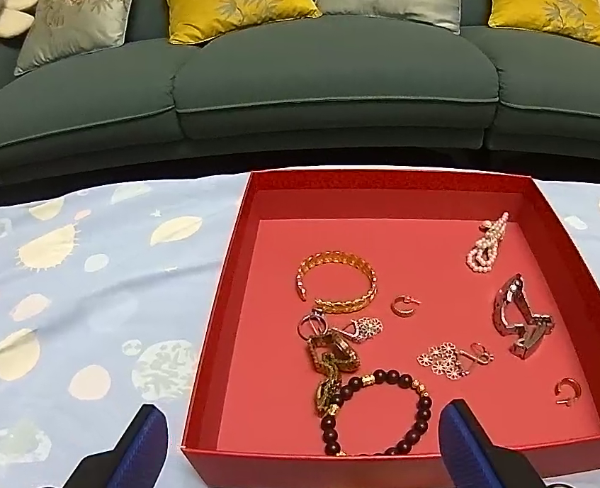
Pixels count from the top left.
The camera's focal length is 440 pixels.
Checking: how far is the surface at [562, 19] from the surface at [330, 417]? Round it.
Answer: approximately 132 cm
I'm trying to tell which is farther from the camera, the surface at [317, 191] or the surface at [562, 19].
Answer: the surface at [562, 19]
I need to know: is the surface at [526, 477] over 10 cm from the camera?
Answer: no
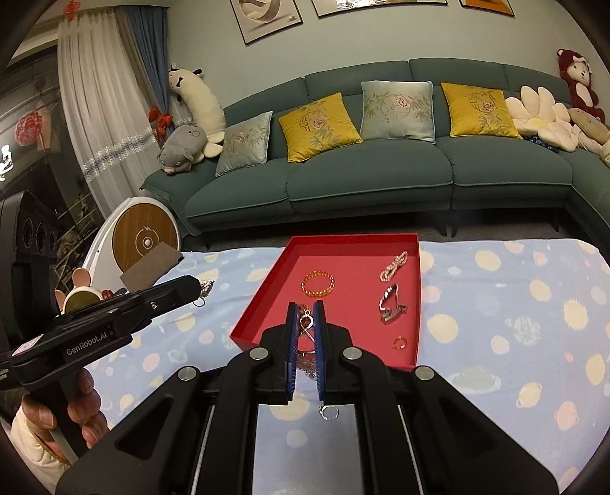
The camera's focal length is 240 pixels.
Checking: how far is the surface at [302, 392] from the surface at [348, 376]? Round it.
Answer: approximately 23 cm
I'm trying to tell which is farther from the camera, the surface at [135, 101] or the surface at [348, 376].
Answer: the surface at [135, 101]
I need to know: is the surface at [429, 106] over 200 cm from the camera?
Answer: no
